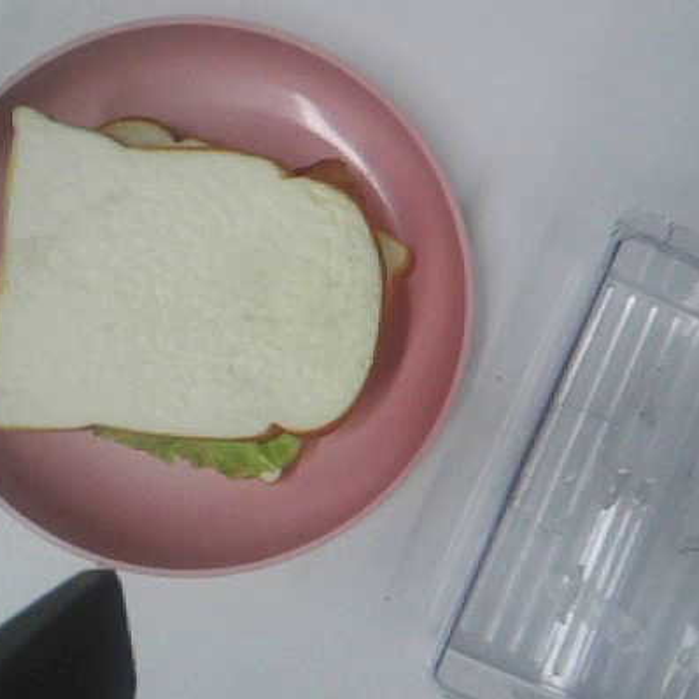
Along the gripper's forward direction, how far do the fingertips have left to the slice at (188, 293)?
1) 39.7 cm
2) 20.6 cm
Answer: 2)
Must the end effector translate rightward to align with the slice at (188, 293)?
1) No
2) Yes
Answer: 1)
